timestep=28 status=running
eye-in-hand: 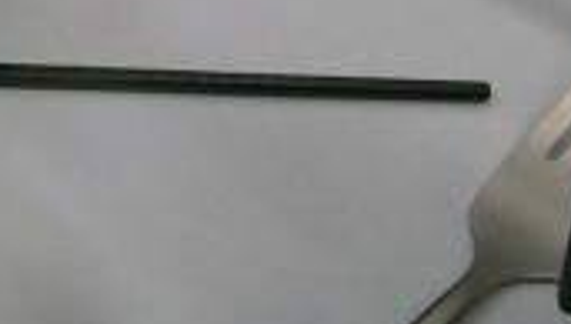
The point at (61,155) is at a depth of 0.16 metres.
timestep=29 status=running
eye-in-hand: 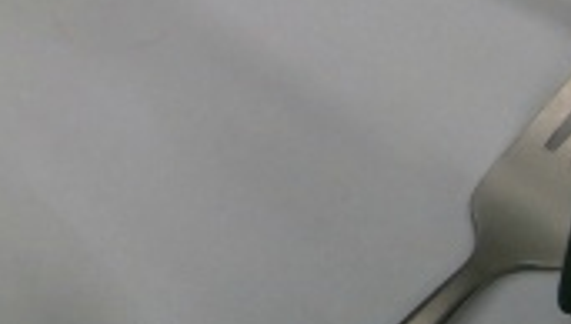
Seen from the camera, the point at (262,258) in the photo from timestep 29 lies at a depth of 0.15 metres.
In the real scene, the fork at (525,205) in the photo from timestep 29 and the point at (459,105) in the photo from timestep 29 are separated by 0.03 metres, point to point.
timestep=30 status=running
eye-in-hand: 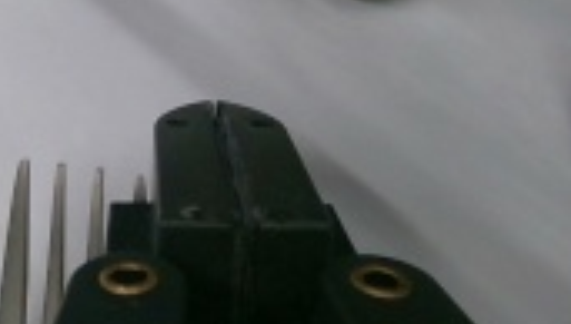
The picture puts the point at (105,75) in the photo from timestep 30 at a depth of 0.13 metres.
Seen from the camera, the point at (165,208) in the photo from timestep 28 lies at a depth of 0.15 metres.
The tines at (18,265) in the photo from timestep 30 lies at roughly 0.11 metres from the camera.
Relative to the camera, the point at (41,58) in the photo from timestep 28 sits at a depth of 0.17 metres.
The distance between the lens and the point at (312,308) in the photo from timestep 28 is 0.14 metres.
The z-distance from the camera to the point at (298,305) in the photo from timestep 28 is 0.14 metres.
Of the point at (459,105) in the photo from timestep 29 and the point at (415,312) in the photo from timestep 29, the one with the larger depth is the point at (459,105) in the photo from timestep 29.
